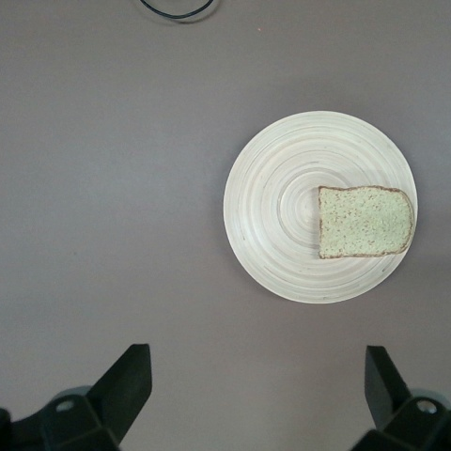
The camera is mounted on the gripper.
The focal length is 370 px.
If you stood opposite the camera facing the lens, which side is the plate at x=312, y=149 on, right or left?
Left

Would you be wrong to say the plate at x=312, y=149 is in neither the centre nor the right of the picture?
Yes

